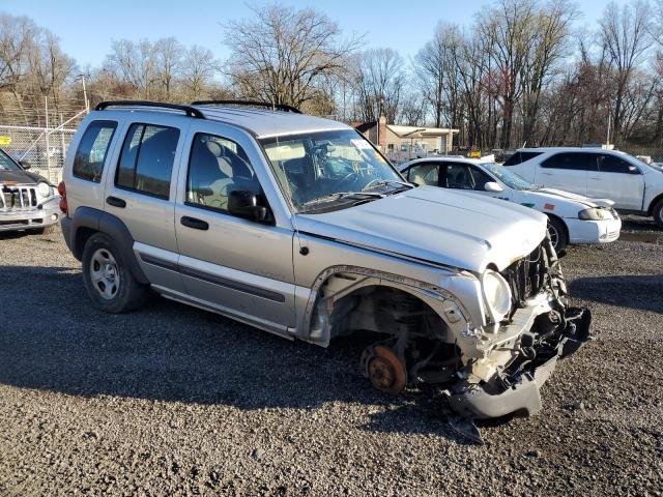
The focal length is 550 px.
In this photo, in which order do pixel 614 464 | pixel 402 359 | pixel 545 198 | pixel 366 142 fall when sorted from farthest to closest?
pixel 545 198
pixel 366 142
pixel 402 359
pixel 614 464

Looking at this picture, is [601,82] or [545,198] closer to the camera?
[545,198]

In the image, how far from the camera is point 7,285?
6.62 m

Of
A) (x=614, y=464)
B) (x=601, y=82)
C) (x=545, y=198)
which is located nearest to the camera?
(x=614, y=464)

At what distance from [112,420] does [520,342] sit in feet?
8.89

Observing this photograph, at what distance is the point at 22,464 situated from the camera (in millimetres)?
3133

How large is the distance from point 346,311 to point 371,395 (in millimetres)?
614

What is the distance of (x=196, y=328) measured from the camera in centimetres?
515

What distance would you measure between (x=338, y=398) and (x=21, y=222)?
779 centimetres

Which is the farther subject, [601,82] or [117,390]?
[601,82]

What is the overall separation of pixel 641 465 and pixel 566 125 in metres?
70.6

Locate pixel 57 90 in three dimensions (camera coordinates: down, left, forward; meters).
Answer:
(-15.32, 26.57, 53.81)

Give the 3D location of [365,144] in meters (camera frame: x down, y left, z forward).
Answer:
(-0.98, -0.32, 5.22)

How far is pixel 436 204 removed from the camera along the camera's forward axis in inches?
169

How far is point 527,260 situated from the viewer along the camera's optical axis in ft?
12.9

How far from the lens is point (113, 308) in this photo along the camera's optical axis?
18.0 ft

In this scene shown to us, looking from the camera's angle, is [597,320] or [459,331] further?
[597,320]

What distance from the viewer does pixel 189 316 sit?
548cm

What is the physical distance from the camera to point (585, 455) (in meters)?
3.20

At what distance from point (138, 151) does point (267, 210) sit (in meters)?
1.75

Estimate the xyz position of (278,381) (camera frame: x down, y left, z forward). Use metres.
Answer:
(0.99, 0.40, 4.12)

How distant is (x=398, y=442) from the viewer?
3.35 m

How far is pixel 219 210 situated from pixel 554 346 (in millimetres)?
2734
